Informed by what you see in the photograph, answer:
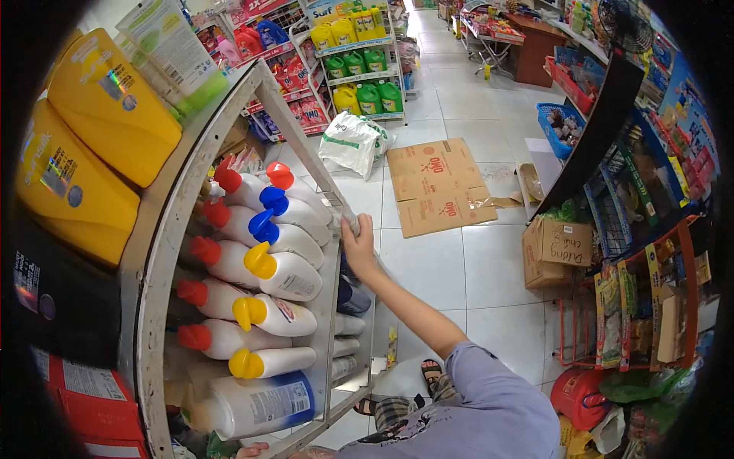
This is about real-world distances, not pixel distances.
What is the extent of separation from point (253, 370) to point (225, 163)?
27.0 centimetres

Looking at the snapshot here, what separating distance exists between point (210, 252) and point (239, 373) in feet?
0.494

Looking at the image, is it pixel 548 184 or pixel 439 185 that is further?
pixel 439 185

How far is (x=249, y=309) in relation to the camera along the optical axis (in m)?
0.224

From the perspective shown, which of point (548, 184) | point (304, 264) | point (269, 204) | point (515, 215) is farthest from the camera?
point (515, 215)

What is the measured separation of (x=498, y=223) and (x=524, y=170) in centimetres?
41.6

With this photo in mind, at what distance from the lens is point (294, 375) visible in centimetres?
30.0

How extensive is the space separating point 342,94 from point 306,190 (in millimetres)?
1680

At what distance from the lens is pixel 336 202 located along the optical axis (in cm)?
43.4

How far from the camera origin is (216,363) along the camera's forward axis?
0.221 metres

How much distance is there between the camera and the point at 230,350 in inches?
8.75

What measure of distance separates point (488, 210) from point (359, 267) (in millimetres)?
1230

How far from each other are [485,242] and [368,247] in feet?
3.634

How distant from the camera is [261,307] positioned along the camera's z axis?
245mm

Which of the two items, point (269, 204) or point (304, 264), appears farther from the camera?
point (304, 264)

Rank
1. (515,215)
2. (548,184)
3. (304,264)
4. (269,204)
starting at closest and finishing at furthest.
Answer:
(269,204) → (304,264) → (548,184) → (515,215)

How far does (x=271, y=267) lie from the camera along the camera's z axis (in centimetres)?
26.6

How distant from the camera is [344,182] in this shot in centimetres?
167.5

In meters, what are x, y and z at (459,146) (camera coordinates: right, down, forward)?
(0.674, -0.660, 1.604)

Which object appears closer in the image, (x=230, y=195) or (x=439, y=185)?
(x=230, y=195)

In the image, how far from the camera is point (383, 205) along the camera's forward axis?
5.026 ft

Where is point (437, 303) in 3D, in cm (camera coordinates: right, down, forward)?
(36.8, 38.8, 121.7)

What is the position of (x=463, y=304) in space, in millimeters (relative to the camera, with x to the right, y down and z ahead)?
(512, 394, 1178)
